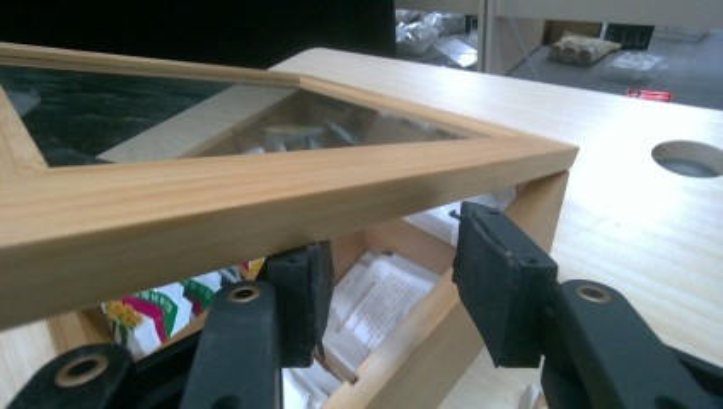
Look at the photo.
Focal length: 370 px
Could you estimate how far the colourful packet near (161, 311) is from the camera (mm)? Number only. 181
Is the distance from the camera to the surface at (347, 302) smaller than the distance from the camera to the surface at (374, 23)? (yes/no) yes
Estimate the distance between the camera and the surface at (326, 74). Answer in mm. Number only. 539
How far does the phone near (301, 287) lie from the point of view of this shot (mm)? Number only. no phone visible
